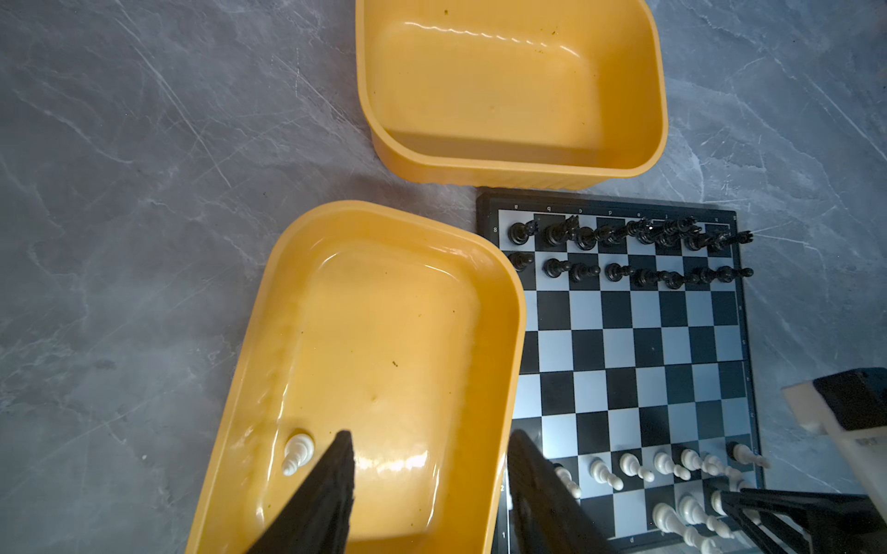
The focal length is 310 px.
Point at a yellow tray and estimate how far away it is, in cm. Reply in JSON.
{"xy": [383, 343], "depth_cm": 24.7}
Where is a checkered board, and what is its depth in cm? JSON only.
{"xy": [635, 377], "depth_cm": 27.8}
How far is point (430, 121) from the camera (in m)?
0.274
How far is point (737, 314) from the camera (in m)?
0.311
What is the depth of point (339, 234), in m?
0.227
